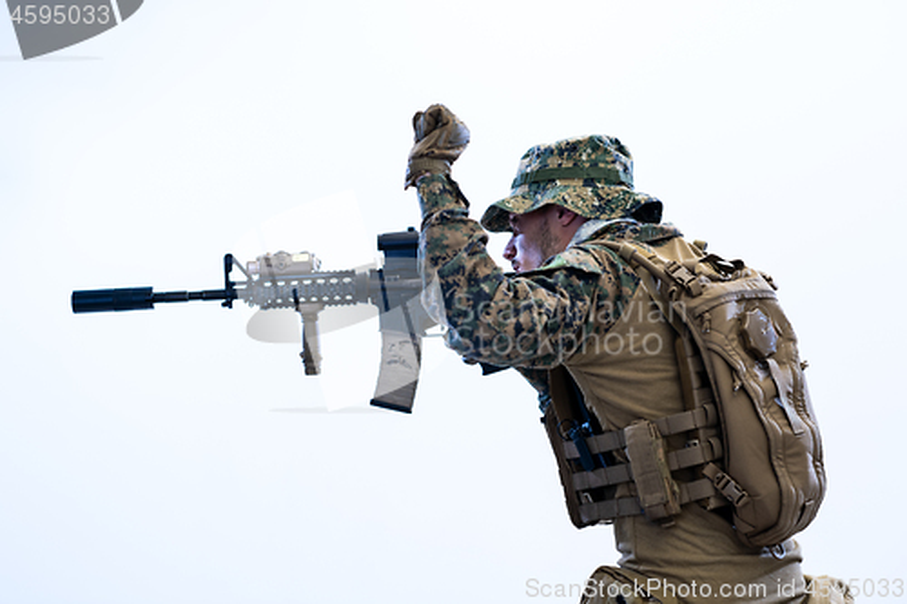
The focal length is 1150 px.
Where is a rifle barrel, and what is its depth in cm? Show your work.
Pixel: (136, 298)
Opposite edges: (71, 302), (234, 294)
Apparent span = √((234 - 71)² + (302 - 294)²) = 163 px
Actual span ≈ 34.0 cm
Depth = focal length × actual span / apparent span = 1150 × 34.0 / 163 = 239.9 cm
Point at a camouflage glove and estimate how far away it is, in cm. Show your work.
Pixel: (436, 142)
Opposite edges: (409, 187), (448, 109)
Apparent span = √((448 - 409)² + (187 - 109)²) = 87 px
Actual span ≈ 13.0 cm
Depth = focal length × actual span / apparent span = 1150 × 13.0 / 87 = 171.8 cm
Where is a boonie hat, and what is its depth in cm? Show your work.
Pixel: (574, 182)
Opposite edges: (485, 211), (632, 176)
Apparent span = √((632 - 485)² + (211 - 176)²) = 151 px
Actual span ≈ 26.6 cm
Depth = focal length × actual span / apparent span = 1150 × 26.6 / 151 = 202.6 cm
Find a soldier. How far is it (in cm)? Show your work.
Pixel: (585, 341)
Opposite edges: (439, 106), (730, 599)
Apparent span = √((730 - 439)² + (599 - 106)²) = 572 px
Actual span ≈ 91.2 cm
Depth = focal length × actual span / apparent span = 1150 × 91.2 / 572 = 183.4 cm
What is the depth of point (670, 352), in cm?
184.1
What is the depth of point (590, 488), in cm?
193.5
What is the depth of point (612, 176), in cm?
202.8
